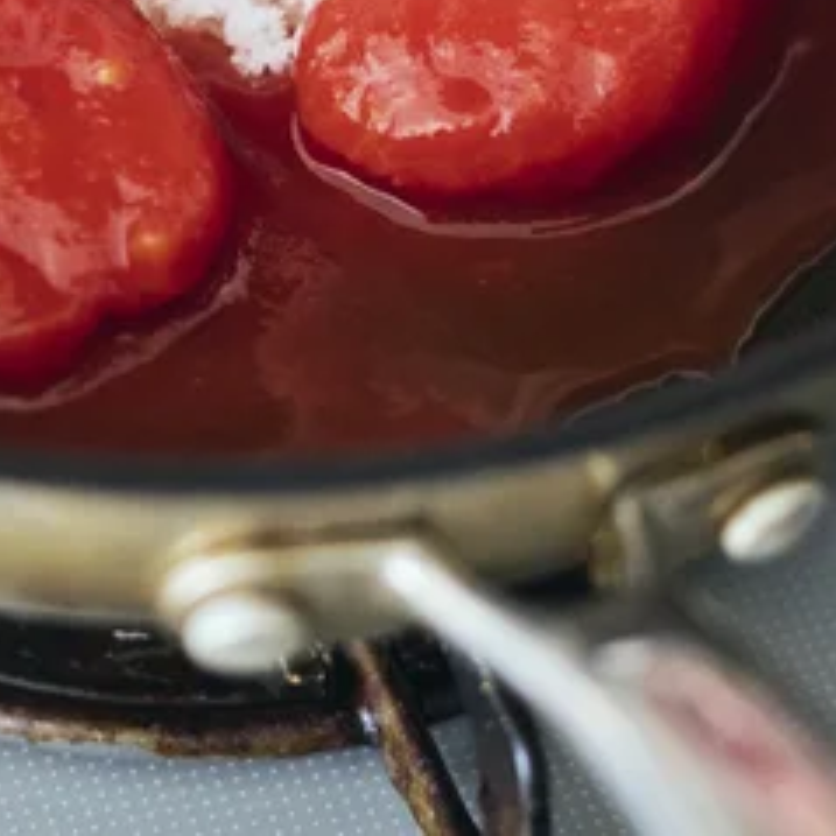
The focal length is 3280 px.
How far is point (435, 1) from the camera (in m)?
0.349
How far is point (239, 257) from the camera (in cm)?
34.5
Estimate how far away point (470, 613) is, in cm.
27.1
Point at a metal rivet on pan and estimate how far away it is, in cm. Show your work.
Position in the image: (243, 631)
Endpoints: (180, 634), (309, 631)
Size in pixels = √((309 - 180)² + (634 - 631)²) = 129 px
Real size ≈ 1.1 cm
Depth = focal length · real size / size in pixels = 3280 · 1.1 / 129 = 28.0 cm
